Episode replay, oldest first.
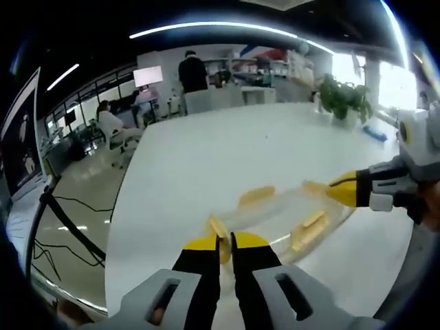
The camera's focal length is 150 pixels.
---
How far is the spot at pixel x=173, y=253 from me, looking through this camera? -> approximately 0.19m
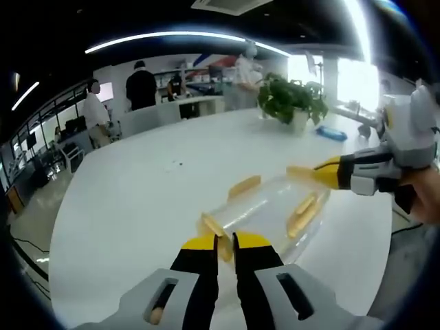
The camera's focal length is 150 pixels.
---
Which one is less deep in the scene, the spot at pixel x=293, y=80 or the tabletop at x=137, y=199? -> the tabletop at x=137, y=199
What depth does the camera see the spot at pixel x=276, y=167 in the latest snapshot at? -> approximately 0.39m
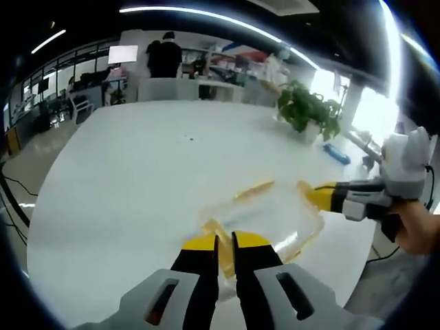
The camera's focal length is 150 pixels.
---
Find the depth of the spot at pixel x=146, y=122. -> approximately 0.52m
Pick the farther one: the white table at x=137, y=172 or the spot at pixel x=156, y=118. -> the spot at pixel x=156, y=118
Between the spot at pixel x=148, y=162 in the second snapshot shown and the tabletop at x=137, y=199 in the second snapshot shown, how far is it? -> approximately 0.20m
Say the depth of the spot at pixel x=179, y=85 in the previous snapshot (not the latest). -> approximately 3.21m
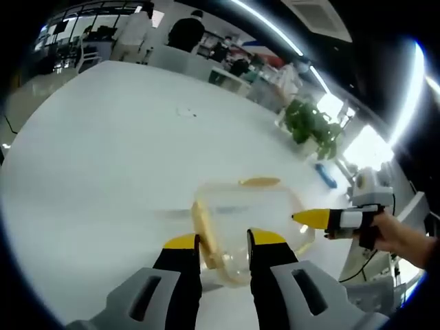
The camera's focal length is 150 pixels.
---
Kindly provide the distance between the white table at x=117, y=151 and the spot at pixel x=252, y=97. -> approximately 1.98m
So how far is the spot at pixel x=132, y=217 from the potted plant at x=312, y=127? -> approximately 0.73m
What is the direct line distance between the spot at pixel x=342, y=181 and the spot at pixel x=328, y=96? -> approximately 4.63m
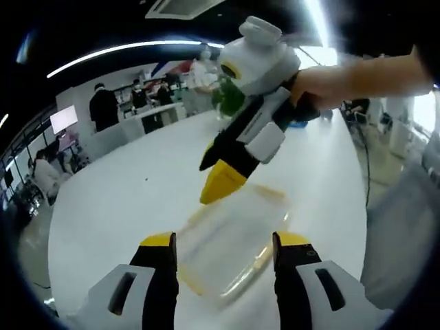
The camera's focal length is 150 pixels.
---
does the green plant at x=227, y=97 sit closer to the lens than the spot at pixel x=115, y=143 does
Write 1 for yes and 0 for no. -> 1
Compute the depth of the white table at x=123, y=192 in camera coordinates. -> approximately 0.37m
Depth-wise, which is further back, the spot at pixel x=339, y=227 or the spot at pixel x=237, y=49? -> the spot at pixel x=339, y=227
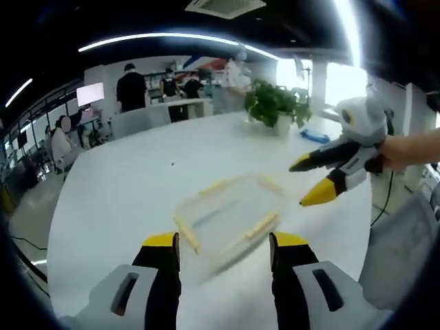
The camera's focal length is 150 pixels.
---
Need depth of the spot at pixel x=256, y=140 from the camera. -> approximately 0.67m
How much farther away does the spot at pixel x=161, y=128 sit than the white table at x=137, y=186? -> approximately 0.55m
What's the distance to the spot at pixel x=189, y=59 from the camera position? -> approximately 3.78m
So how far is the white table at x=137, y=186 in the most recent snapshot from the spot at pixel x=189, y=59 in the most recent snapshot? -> approximately 5.03m
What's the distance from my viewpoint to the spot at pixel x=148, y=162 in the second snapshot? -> approximately 0.46m
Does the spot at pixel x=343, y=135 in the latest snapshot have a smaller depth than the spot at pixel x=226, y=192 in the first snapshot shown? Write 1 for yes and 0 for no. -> 1
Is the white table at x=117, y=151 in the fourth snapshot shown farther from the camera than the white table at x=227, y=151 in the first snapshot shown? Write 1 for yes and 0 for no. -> 0
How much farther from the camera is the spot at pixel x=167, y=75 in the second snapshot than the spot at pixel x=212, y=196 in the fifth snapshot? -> 3.27m
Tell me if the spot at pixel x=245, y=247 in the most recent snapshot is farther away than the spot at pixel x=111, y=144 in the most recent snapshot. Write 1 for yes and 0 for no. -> 0
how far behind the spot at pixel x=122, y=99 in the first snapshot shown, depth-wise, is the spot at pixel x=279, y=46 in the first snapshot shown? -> approximately 0.74m
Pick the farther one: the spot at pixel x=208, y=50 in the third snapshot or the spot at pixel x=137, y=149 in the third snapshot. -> the spot at pixel x=208, y=50 in the third snapshot
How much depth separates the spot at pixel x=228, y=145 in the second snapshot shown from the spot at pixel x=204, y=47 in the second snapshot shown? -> approximately 2.88m
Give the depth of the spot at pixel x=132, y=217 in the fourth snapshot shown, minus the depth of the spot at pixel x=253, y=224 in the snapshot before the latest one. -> -0.11m
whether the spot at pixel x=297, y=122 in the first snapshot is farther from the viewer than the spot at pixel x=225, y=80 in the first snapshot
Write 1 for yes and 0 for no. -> 0
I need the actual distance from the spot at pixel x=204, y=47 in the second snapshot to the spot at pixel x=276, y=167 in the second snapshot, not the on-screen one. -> approximately 4.84m
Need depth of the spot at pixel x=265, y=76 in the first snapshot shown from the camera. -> approximately 3.16m
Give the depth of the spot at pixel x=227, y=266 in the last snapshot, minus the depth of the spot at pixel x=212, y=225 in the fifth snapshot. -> -0.07m
